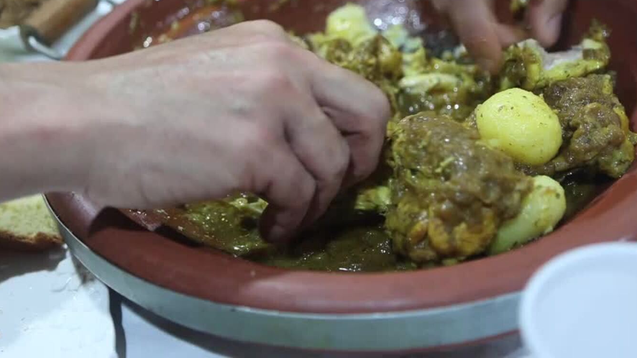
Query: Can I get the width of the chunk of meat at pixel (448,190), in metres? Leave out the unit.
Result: 0.071
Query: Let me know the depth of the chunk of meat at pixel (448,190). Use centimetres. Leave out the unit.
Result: 51.2
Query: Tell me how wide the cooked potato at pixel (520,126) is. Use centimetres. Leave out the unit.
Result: 4.5
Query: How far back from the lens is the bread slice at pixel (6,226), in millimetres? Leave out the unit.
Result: 581
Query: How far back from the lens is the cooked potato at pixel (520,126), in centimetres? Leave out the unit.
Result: 55.0
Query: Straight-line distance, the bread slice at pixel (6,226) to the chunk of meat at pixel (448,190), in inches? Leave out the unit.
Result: 9.4
